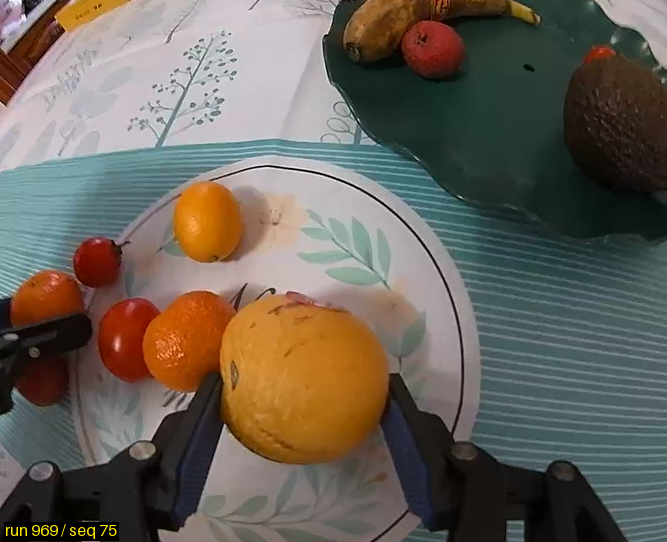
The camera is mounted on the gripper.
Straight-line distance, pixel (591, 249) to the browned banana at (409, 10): 15.3cm.
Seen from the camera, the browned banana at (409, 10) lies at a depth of 15.6cm.
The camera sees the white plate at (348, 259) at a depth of 15.0cm.
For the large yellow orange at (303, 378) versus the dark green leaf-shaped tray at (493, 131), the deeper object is the dark green leaf-shaped tray.
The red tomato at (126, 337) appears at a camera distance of 12.8cm.
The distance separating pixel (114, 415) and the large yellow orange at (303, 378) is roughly 12.0cm.
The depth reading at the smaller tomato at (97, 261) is 15.3cm.
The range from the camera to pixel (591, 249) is 13.1cm.
